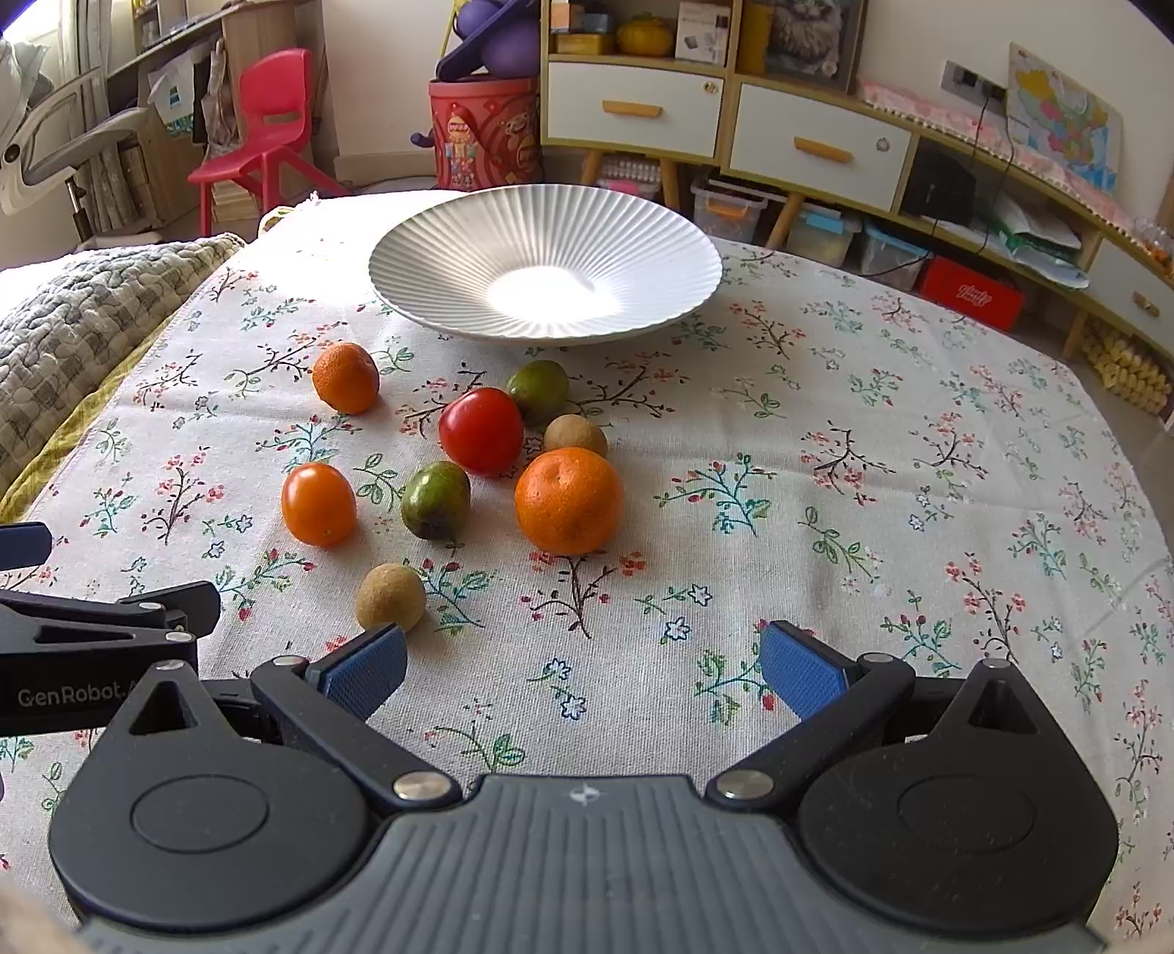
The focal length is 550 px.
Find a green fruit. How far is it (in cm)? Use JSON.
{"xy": [436, 500], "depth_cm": 20.1}
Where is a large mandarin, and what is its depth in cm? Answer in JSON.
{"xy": [568, 500], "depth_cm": 19.2}
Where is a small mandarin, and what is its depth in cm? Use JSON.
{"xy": [344, 376], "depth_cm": 23.8}
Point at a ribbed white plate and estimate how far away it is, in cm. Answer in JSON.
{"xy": [441, 241], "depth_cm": 32.6}
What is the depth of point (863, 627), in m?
0.197
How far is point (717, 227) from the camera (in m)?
1.098
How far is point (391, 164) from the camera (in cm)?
133.4
